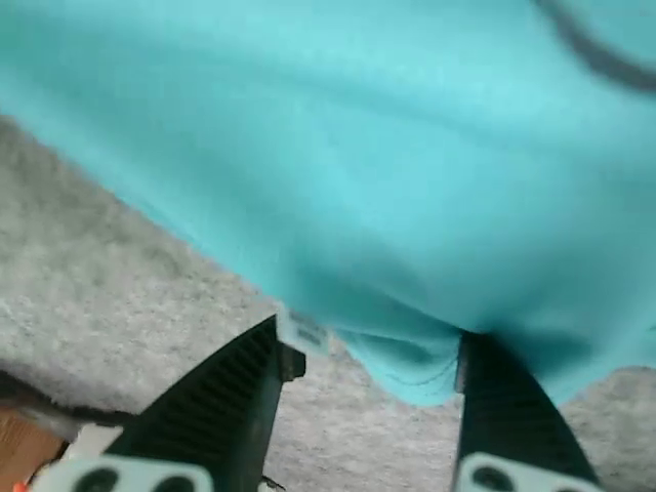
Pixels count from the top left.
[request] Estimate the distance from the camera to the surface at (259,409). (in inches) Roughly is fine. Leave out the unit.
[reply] 4
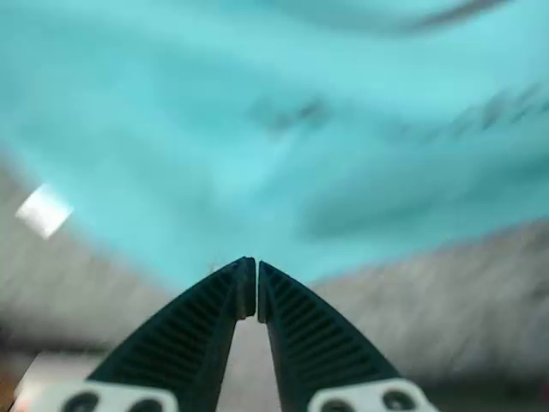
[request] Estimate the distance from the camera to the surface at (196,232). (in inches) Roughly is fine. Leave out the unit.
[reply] 6
